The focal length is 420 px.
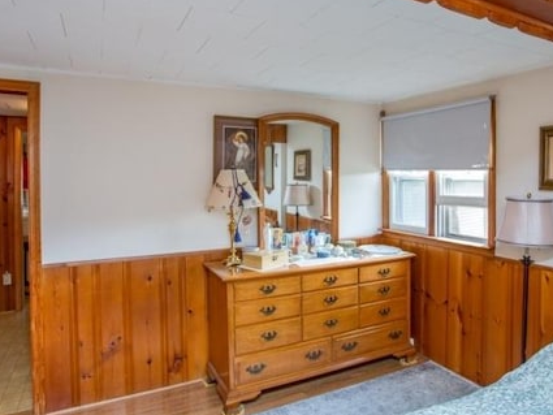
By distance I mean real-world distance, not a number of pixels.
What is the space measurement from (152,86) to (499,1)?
2539 mm

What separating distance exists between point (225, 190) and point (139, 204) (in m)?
0.60

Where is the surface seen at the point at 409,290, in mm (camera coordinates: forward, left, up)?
(3363, -1079, -669)

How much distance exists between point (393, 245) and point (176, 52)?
7.98 feet

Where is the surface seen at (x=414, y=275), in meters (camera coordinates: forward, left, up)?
(3.49, -1.17, -0.57)

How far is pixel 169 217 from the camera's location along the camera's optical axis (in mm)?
3172

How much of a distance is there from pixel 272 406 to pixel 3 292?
3550 millimetres

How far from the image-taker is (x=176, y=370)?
3234 mm

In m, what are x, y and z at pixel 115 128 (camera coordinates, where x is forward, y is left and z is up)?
(2.99, 1.09, 0.55)

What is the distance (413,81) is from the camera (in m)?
2.89

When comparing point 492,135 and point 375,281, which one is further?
point 375,281

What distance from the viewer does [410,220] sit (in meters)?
3.65

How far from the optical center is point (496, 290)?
9.11 feet

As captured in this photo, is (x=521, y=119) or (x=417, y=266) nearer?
(x=521, y=119)

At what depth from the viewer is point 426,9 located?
1597 millimetres

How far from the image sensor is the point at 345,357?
10.4 feet

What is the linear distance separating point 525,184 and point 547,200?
1.10 ft

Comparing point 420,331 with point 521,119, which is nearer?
point 521,119

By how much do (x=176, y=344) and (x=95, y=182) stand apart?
1.28 m

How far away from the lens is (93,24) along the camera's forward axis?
75.4 inches

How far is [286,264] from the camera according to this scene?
3.07m
